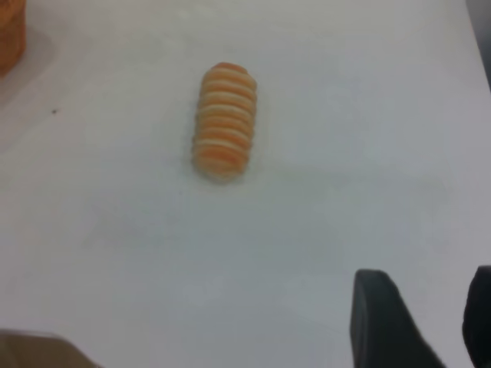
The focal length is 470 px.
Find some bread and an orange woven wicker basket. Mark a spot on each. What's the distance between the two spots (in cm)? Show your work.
Bread: at (225, 115), depth ≈ 48.5 cm
Orange woven wicker basket: at (14, 18), depth ≈ 49.0 cm
Gap in the image plane ≈ 24.3 cm
Depth gap = 49.0 - 48.5 = 0.5 cm
Distance = √(gap in the image plane² + depth gap²) = √(24.3² + 0.5²) = 24.3 cm
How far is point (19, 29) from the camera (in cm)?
51.4
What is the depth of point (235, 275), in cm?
44.2
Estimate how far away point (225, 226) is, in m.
0.467
